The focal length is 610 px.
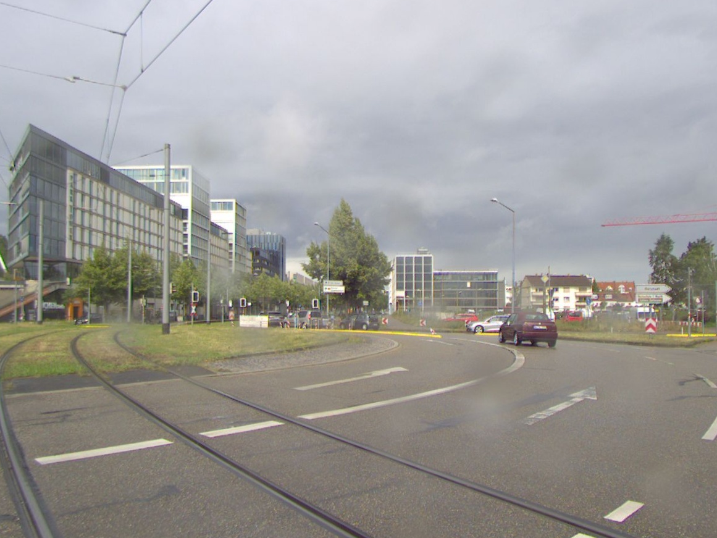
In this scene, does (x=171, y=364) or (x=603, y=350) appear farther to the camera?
(x=603, y=350)

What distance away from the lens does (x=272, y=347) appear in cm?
1696

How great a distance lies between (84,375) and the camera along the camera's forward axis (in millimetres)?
11406

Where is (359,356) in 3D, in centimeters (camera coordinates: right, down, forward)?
(0, 232, 1678)

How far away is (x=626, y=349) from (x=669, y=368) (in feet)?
7.30

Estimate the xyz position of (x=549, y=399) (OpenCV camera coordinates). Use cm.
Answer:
(299, 197, 960)

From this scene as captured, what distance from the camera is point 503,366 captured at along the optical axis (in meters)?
14.3

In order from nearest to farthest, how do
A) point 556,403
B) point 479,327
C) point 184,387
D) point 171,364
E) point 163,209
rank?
1. point 556,403
2. point 184,387
3. point 171,364
4. point 163,209
5. point 479,327

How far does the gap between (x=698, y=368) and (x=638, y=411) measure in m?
27.4

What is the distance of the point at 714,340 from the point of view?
104ft

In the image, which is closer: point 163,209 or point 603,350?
point 163,209

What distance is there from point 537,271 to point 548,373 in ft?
92.8

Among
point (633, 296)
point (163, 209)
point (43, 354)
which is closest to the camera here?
point (43, 354)

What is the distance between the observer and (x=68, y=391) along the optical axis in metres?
9.40

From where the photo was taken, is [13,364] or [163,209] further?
[163,209]

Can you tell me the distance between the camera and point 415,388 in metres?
10.7

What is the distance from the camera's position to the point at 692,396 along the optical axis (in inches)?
391

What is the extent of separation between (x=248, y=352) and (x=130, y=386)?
5669mm

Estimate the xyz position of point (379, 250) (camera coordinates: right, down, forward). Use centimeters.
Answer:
(253, -217, 7569)

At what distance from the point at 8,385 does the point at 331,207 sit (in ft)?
219

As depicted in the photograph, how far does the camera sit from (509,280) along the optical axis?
49927 mm

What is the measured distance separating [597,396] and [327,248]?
6303 cm

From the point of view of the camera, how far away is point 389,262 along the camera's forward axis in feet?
242
